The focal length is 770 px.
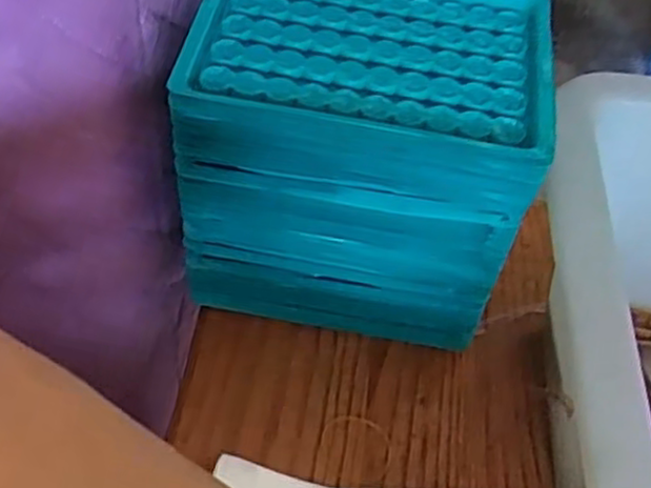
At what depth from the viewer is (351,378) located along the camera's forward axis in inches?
13.66

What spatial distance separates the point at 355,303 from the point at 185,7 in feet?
0.476

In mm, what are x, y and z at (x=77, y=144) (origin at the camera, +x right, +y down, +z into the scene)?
(-96, -38, 292)

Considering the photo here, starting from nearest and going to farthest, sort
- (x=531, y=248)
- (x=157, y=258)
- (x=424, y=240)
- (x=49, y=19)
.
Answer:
(x=49, y=19) → (x=424, y=240) → (x=157, y=258) → (x=531, y=248)

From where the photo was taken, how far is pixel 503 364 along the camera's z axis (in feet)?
1.192

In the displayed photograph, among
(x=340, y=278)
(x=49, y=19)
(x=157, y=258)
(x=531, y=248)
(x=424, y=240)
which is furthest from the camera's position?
(x=531, y=248)

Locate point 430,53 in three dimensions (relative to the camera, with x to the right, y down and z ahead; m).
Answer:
(0.039, -0.070, 0.283)

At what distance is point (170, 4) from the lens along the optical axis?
0.297 m

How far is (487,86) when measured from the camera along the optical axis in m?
0.274

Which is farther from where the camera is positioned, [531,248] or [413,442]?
[531,248]

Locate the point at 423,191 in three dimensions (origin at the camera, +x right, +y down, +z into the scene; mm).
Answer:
(35, -19, 274)

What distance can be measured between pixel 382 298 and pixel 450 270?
0.036 meters

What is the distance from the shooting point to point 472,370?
359 mm

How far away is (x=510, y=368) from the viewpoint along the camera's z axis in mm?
362

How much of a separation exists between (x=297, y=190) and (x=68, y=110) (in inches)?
3.54

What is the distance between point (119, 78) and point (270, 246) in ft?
0.296

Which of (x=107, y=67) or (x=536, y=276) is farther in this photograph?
(x=536, y=276)

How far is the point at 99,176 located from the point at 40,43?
6.2 cm

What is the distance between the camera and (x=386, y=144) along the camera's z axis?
261 mm

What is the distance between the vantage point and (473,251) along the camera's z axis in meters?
0.294

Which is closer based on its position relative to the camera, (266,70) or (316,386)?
(266,70)

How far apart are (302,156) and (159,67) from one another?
7.7 centimetres

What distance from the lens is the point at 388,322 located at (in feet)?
1.126
